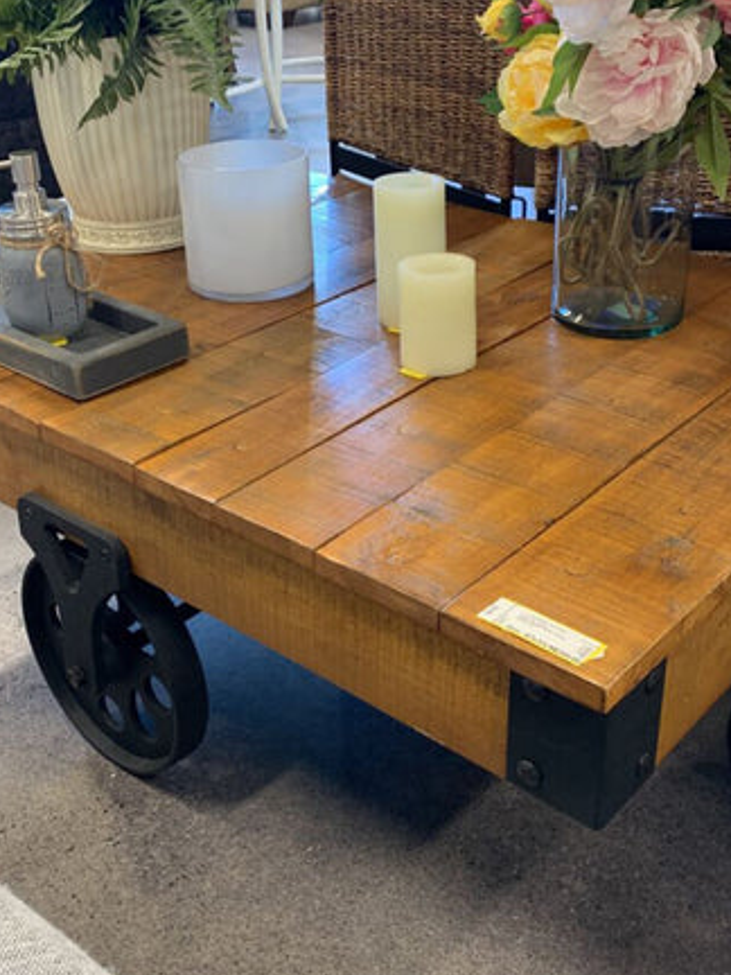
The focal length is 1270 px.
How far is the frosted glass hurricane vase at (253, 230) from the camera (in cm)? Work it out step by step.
Edges: (245, 138), (245, 303)
True size ~ 18.0 cm
Apparent size = 303 - 138 = 165 px
Distance from the camera = focal length * true size / apparent size = 1270 * 18.0 / 165 = 138.5 cm
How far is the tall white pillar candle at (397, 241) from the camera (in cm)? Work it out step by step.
Edges: (390, 173), (395, 333)
True size ~ 17.1 cm
Apparent size = sqrt((395 - 390)**2 + (333 - 173)**2) = 160 px
Distance from the camera = focal length * true size / apparent size = 1270 * 17.1 / 160 = 135.7 cm
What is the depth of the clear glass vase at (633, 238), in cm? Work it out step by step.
Edges: (624, 149), (624, 338)
True size ~ 19.1 cm
Apparent size = 338 - 149 = 189 px
Distance from the camera = focal length * true size / apparent size = 1270 * 19.1 / 189 = 128.3 cm
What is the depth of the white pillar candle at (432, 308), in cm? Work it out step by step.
Edges: (437, 252), (439, 379)
True size ~ 12.0 cm
Apparent size = sqrt((439 - 437)**2 + (379 - 252)**2) = 127 px
Distance from the camera = focal length * true size / apparent size = 1270 * 12.0 / 127 = 120.0 cm
